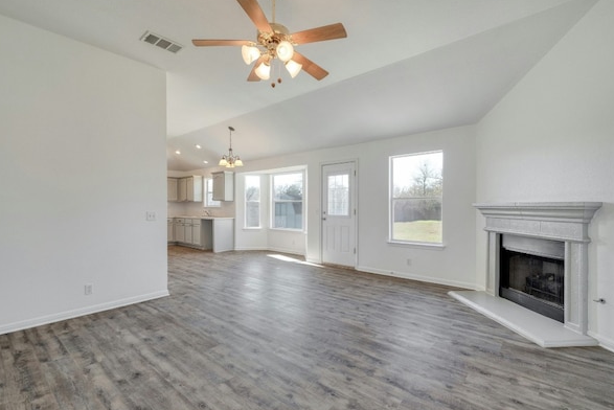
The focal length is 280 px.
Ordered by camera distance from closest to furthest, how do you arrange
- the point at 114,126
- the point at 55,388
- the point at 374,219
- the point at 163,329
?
1. the point at 55,388
2. the point at 163,329
3. the point at 114,126
4. the point at 374,219

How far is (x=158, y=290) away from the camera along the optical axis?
12.6 feet

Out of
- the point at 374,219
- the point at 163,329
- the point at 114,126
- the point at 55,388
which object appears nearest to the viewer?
the point at 55,388

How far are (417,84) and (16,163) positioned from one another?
459 centimetres

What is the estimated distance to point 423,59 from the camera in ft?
10.7

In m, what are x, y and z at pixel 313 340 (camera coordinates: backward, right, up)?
(-2.61, 0.06, -1.26)

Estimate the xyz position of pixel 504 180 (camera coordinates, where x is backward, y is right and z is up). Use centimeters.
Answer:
(-363, 256, 32)

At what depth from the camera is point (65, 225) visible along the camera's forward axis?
310 centimetres

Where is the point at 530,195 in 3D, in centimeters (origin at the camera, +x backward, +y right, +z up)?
(-318, 255, 11)

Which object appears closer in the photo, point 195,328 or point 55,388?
point 55,388

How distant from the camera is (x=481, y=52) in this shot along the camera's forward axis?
3.02 metres

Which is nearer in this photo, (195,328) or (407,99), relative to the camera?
(195,328)

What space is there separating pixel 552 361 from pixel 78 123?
16.8ft

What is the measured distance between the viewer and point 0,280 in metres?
2.73

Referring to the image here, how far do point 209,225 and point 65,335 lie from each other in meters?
5.78

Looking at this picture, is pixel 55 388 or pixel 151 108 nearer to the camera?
pixel 55 388

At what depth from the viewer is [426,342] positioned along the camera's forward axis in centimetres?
257

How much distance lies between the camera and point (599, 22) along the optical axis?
2376 millimetres

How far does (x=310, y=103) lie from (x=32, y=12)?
3321 mm

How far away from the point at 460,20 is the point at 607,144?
166cm

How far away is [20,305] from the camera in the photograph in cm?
283

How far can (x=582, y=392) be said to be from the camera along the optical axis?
1.86 m

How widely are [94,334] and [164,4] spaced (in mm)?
3178
